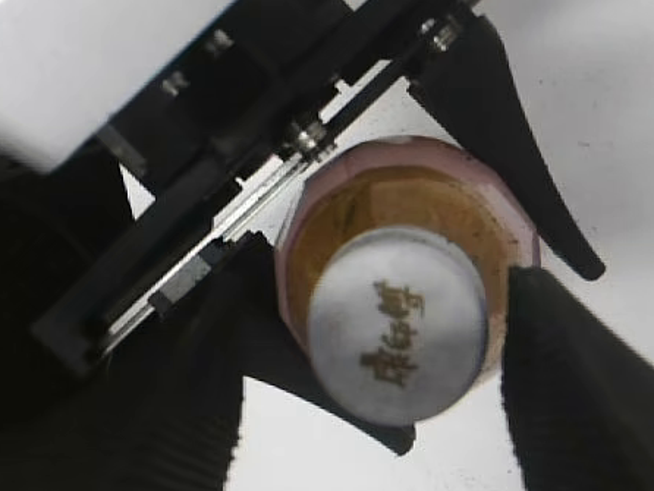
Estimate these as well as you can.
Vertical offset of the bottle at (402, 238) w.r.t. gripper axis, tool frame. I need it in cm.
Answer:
1.6 centimeters up.
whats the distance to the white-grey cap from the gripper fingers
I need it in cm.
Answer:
0.9 centimeters.
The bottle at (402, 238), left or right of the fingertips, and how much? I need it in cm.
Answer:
0.5 centimeters right.
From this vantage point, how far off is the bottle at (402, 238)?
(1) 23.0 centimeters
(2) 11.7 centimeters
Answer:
(2)
